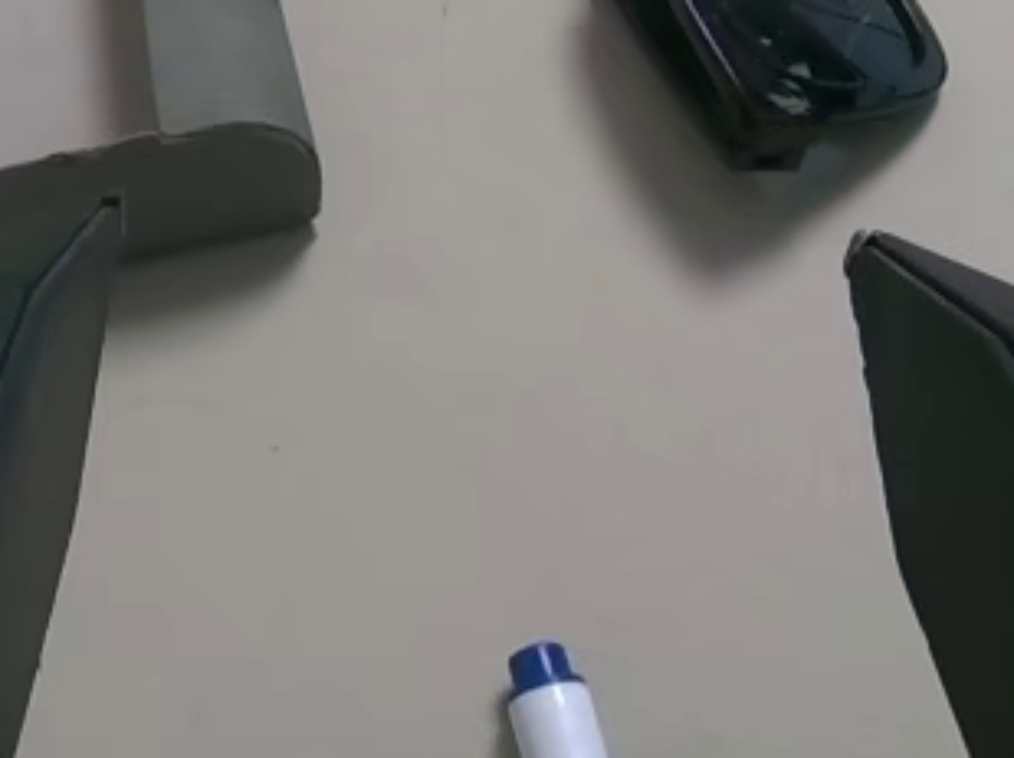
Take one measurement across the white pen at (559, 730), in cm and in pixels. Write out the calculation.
Actual size ~ 1.1 cm
Edges: (513, 744), (598, 719)
Size in pixels = sqrt((598 - 513)**2 + (744 - 719)**2) = 89 px
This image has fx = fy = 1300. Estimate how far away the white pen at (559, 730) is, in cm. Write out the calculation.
Depth = focal length * actual size / size in pixels = 1300 * 1.1 / 89 = 16.1 cm
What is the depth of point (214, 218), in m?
0.202
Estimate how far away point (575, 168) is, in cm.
21.2
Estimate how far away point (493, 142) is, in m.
0.217
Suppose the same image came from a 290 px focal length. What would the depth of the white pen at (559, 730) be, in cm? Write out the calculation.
Depth = focal length * actual size / size in pixels = 290 * 1.1 / 89 = 3.6 cm
